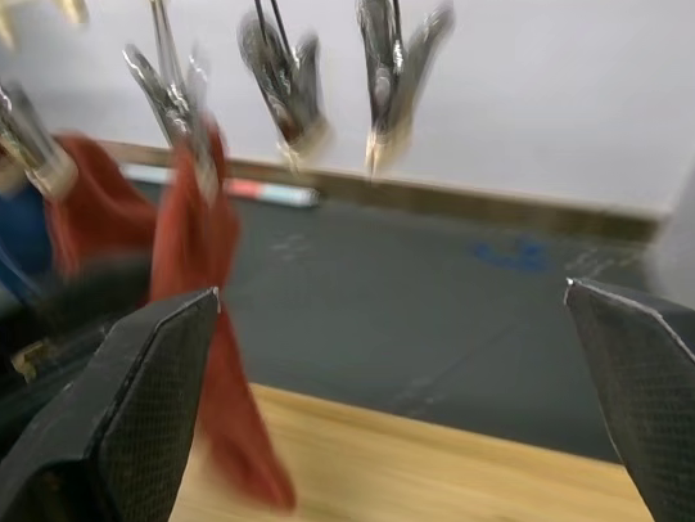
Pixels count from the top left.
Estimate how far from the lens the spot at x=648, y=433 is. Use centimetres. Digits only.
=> 7.7
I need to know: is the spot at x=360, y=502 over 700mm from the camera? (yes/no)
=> No
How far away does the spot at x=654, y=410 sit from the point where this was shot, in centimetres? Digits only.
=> 7.6
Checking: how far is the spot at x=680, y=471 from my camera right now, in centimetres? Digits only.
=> 7.0
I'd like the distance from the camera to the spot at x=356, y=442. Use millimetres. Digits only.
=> 316
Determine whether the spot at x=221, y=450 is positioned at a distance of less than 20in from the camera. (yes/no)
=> Yes
